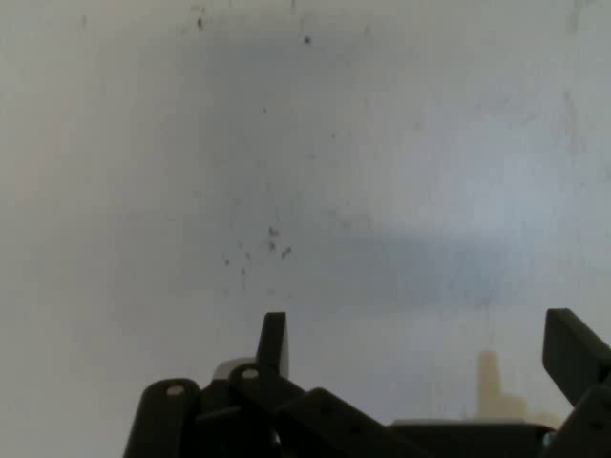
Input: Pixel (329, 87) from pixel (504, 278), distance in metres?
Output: 0.121
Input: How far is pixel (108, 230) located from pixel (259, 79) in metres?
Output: 0.106
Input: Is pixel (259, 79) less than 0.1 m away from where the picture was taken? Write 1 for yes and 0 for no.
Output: 0
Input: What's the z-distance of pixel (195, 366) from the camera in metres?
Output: 0.273
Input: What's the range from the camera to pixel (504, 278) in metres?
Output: 0.257
